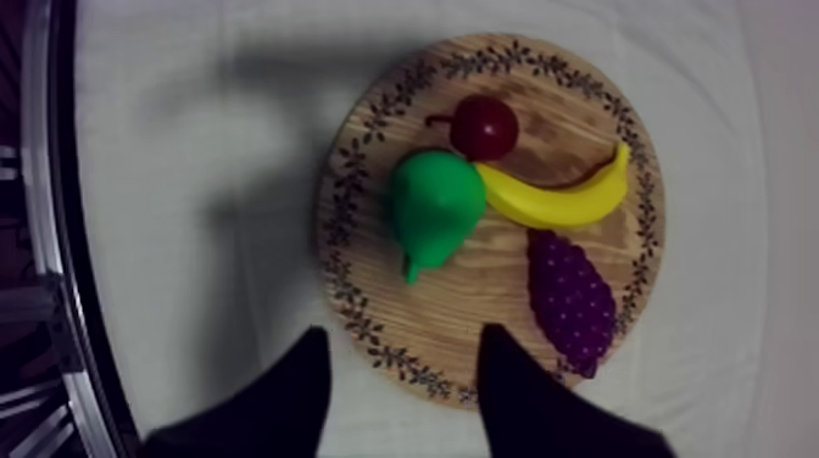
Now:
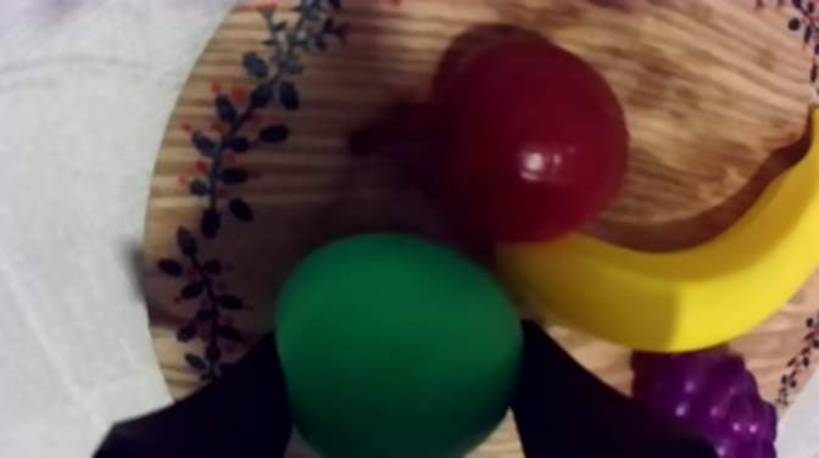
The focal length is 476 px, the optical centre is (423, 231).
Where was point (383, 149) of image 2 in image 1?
[435, 128]
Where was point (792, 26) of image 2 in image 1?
[606, 108]
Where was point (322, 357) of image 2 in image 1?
[420, 169]
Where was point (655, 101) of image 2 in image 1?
[536, 132]
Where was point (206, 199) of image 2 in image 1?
[368, 129]
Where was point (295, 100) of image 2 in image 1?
[410, 103]
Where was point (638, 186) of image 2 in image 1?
[527, 165]
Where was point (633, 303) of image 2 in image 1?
[522, 194]
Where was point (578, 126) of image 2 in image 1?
[503, 118]
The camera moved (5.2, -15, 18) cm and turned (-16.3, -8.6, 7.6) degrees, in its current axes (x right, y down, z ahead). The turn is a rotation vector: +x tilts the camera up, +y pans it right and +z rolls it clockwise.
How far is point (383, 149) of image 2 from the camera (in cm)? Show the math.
Match in image 1: (435, 128)
Lens distortion: small
With the camera's turn undone = (435, 128) rotated by (16.3, 8.6, -7.6) degrees = (488, -36)
Shift in y = -36 - 149 = -185 px
Pixels from centre = -36 - 231 = -267 px
Depth = (focal length · move down - pixels from centre · move ahead) / shift = (476 · (-15) - (-267) · 18) / (-185) = (-7140 - (-4806)) / (-185) = -2334 / (-185) = 12.6 cm
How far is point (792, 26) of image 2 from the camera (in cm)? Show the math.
Match in image 1: (606, 108)
Lens distortion: too large to triangulate
Estimated depth ≈ 12.0 cm
